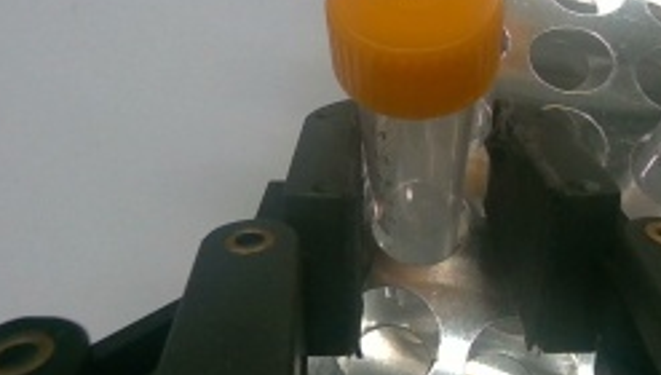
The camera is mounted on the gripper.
- depth of the orange cap near x=416, y=22 (m): 0.05
- the metal rack near x=622, y=46 range from camera (m): 0.13
- the spot at pixel x=68, y=196 z distance from camera (m): 0.21
- d(the orange cap near x=416, y=22, the metal rack near x=622, y=46) (m): 0.09
- the spot at pixel x=274, y=9 z distance from camera (m): 0.24
- proximity winner the spot at pixel x=445, y=57 vs the spot at pixel x=86, y=186: spot at pixel x=445, y=57
- the spot at pixel x=333, y=255 to the spot at pixel x=445, y=57 straight line (m): 0.03
- line length the spot at pixel x=6, y=196 to the spot at pixel x=646, y=175 (m): 0.20
